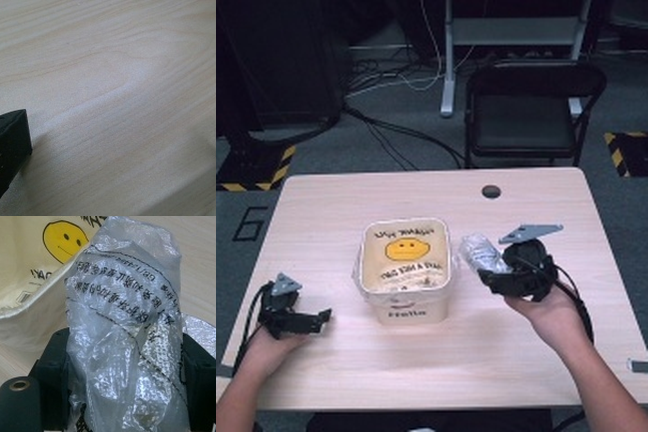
Operator: Estimate how far the surface at (166,370) lies from the surface at (12,369) in the physical scene. A rough figure will do. Spell it out.
Robot: twenty-four centimetres
Operator: Does the gap between the lens and the surface at (166,370) exceed 19 centimetres? Return a boolean.
Robot: false
Operator: Say which is nearer to the lens: the surface at (12,369) or the surface at (125,315).
Robot: the surface at (125,315)
Operator: So how far away from us is the surface at (47,236) in this picture? A rough figure will do. Spell it out.
Robot: twenty-nine centimetres
Operator: how far is the surface at (207,427) from the surface at (17,231) in real life
A rough figure will do. Spell it out.
Robot: thirty centimetres
Operator: What is the depth value of the surface at (153,429)? A rough figure will do. Spell it out.
Robot: seven centimetres
Operator: What distance separates the surface at (207,427) from the camera? A rough figure will do. Spell it out.
Robot: eight centimetres
Operator: Checking: how far is the surface at (17,231) from my camera right now? A rough figure will do. Spell it out.
Robot: twenty-nine centimetres
